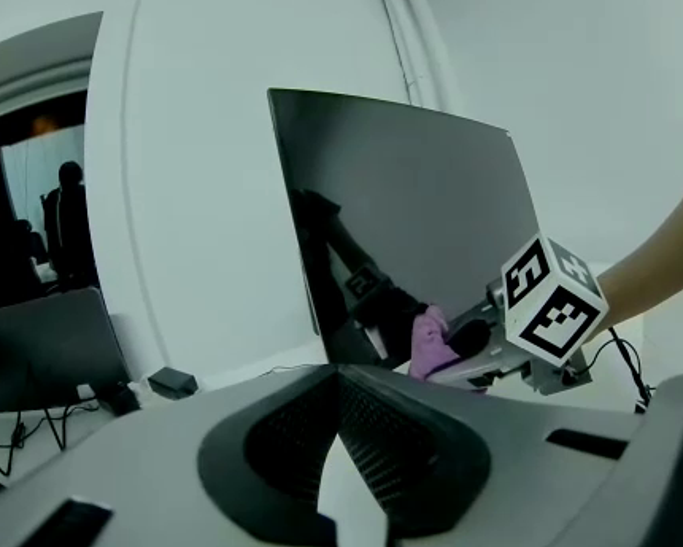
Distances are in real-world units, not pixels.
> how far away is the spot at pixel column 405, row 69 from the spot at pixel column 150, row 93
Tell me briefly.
approx 972 millimeters
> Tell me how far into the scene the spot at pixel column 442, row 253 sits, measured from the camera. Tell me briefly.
It's about 342 millimeters away.
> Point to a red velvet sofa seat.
There isn't a red velvet sofa seat in this view.
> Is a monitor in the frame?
yes
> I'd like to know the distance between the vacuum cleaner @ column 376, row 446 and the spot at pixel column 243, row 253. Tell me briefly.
I can't find the vacuum cleaner in this picture.
